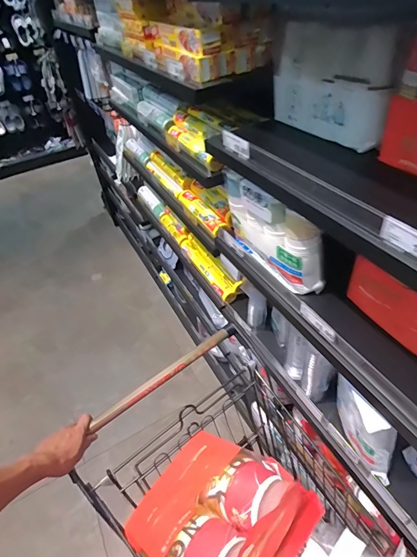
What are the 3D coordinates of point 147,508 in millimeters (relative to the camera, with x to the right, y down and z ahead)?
(-113, 422, 639)

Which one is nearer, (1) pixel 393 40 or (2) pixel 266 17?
(1) pixel 393 40

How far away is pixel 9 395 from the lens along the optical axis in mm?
1701

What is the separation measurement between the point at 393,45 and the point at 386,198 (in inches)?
12.62

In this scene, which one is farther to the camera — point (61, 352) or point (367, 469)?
point (61, 352)

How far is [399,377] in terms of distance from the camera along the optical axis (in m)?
0.714

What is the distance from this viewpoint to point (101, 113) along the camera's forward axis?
75.38 inches

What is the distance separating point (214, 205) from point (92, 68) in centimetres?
105.5

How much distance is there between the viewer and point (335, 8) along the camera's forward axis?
55.4 centimetres

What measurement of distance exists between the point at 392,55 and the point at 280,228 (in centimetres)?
33.8

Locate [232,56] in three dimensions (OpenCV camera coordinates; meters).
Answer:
(0.054, -0.488, 0.734)

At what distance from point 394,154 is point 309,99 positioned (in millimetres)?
209

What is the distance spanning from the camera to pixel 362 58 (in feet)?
1.827

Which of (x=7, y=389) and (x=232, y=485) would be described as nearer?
(x=232, y=485)

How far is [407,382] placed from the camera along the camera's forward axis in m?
0.707

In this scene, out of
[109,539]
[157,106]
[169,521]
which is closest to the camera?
[169,521]

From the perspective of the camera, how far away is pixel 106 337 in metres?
1.759

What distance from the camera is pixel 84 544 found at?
124.5cm

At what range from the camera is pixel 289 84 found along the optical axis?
704 mm

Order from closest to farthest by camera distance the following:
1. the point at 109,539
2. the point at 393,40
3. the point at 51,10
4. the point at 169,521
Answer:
the point at 393,40 → the point at 169,521 → the point at 109,539 → the point at 51,10

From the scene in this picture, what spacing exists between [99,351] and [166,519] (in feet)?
4.142

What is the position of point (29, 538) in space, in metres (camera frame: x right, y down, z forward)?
(-0.654, 0.947, 1.277)

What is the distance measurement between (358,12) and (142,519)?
36.79 inches
